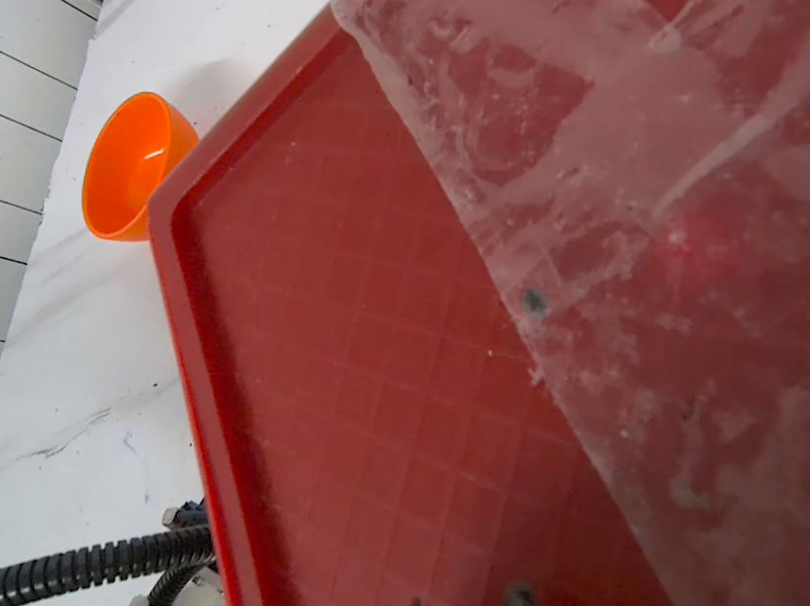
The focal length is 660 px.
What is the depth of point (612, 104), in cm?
11.4
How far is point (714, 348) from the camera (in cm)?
9.6
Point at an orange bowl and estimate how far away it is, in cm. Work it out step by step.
Pixel: (145, 139)
Edges: (96, 234), (166, 102)
Apparent size = sqrt((166 - 96)^2 + (234 - 102)^2) = 149 px
Actual size ≈ 11.0 cm
Distance from the camera = focal length * actual size / apparent size = 660 * 11.0 / 149 = 48.7 cm
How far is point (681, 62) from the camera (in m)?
0.11
